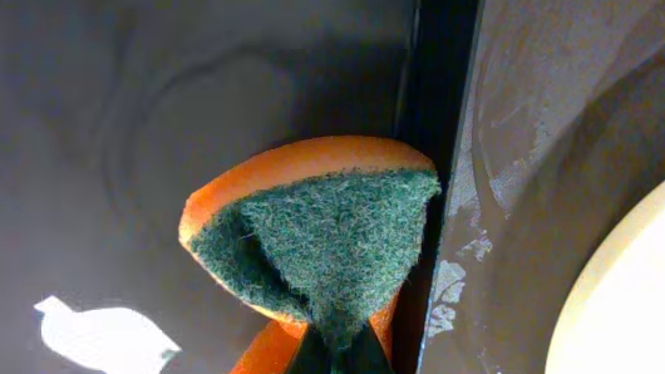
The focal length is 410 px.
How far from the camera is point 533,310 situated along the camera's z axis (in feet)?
0.435

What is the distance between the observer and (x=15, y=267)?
12.8 cm

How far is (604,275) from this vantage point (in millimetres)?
128

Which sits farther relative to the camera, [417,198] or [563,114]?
[563,114]

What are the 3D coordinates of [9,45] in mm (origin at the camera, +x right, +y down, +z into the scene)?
(-85, -37, 110)

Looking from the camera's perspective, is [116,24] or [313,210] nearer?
[313,210]

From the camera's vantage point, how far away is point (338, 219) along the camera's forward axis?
8.3 centimetres

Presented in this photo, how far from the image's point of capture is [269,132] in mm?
115

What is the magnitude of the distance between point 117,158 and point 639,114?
0.495 ft

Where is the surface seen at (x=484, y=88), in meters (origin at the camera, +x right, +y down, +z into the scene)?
(0.043, -0.028, 0.114)

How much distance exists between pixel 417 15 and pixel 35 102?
0.106 m

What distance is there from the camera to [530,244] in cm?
12.6

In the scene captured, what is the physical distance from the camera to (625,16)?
10.8cm

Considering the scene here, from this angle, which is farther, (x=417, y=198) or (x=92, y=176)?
(x=92, y=176)

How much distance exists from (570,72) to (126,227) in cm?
13.7

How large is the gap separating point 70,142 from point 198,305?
61 mm

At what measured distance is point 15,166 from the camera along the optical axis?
0.119 meters

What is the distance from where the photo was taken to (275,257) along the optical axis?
3.39 inches

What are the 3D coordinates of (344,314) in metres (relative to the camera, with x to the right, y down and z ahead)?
(0.003, 0.027, 0.085)

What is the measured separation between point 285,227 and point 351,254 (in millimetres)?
15

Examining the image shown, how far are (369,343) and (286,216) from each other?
0.030 m
